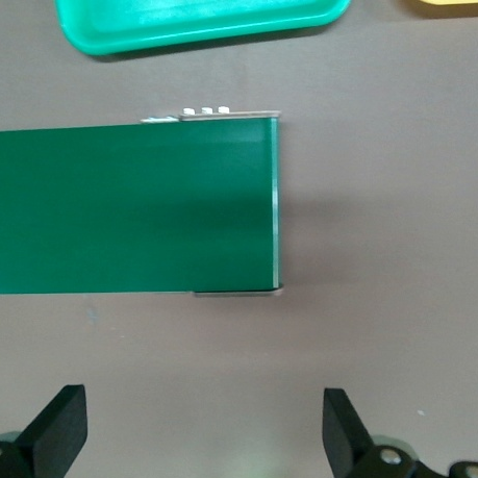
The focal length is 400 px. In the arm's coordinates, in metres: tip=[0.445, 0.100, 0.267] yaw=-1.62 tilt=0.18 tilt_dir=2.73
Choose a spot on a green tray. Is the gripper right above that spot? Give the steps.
Green tray: at (101, 26)
Spot straight below the gripper: (234, 255)
Gap right in the picture ≈ -0.123 m
Gap up in the picture ≈ 0.201 m
Picture right, in the arm's axes = (cos(yaw), sin(yaw)) = (cos(-1.62), sin(-1.62)) = (-0.049, -0.999)
Picture up, in the arm's axes = (-sin(yaw), cos(yaw)) = (0.999, -0.049)
Move = gap right × picture right + gap up × picture up = -0.123 × (-0.049, -0.999) + 0.201 × (0.999, -0.049) = (0.207, 0.113) m
Target = tip + move = (0.445, 0.100) + (0.207, 0.113) = (0.652, 0.213) m
Distance to move = √(0.207² + 0.113²) = 0.236 m
Lined up (within 0.02 m)? 0.236 ≥ 0.02, so no
